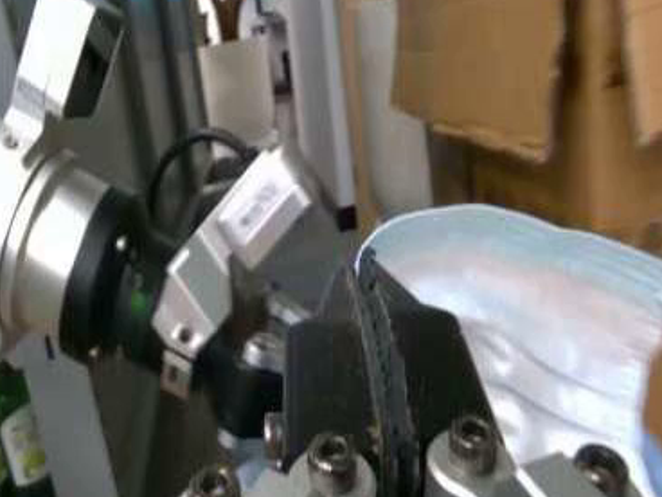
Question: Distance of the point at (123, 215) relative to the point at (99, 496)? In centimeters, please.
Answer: 40.3

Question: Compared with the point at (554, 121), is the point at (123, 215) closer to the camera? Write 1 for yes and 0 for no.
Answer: 1

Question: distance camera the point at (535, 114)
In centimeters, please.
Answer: 54.9

